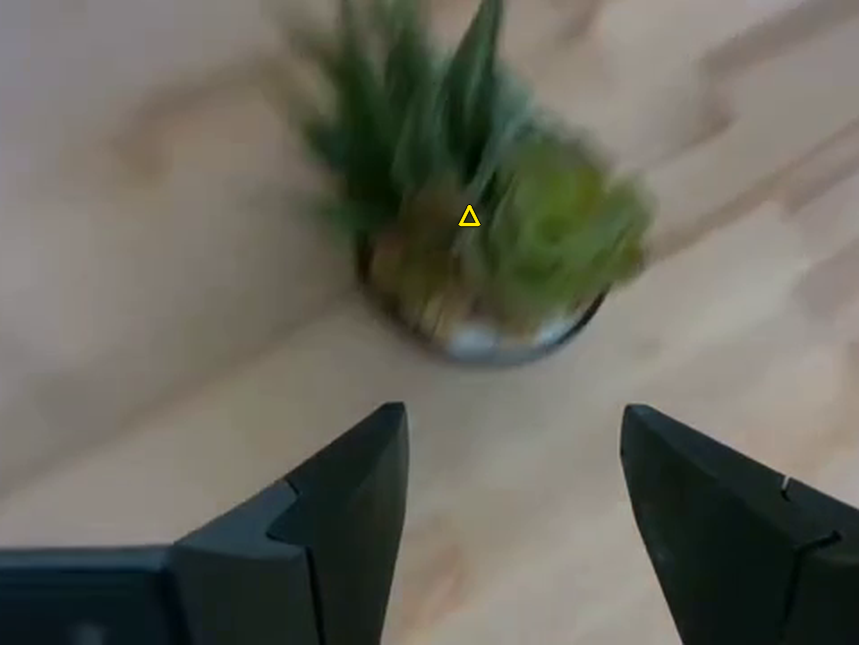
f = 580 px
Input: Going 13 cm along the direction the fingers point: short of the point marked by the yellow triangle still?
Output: No
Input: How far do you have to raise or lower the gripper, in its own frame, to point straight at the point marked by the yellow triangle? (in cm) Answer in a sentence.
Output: In the tool frame, the up-or-down offset from the tool line to the point marked by the yellow triangle is 2.5 cm up.
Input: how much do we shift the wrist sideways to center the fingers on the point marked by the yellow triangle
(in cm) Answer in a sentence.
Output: Laterally, the point marked by the yellow triangle lies away from the gripper tips by 0.9 cm to the left.
